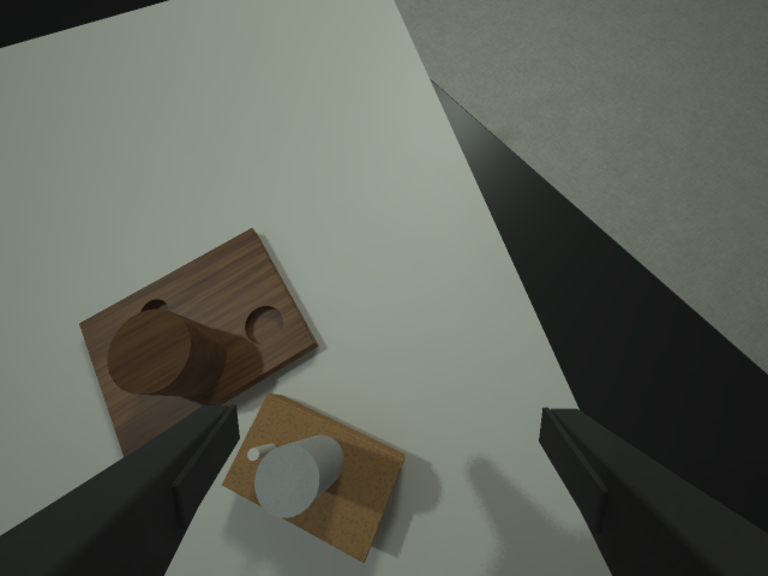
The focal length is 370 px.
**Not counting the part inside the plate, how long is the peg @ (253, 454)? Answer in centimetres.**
2.2

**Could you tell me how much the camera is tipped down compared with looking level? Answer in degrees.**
72

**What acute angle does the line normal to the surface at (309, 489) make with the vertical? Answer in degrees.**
1

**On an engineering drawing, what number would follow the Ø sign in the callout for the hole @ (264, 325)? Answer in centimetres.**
2.3

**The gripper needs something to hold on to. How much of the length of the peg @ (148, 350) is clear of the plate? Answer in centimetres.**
3.7

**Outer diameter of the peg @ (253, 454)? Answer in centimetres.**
0.5

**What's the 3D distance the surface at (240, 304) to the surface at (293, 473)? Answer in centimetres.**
11.9

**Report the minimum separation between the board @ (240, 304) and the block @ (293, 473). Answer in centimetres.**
1.3

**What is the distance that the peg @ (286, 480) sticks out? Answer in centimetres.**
5.2

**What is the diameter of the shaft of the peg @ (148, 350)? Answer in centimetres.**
4.1

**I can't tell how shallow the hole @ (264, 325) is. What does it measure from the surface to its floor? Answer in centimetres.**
0.5

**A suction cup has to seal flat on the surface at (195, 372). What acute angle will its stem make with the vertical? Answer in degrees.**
90

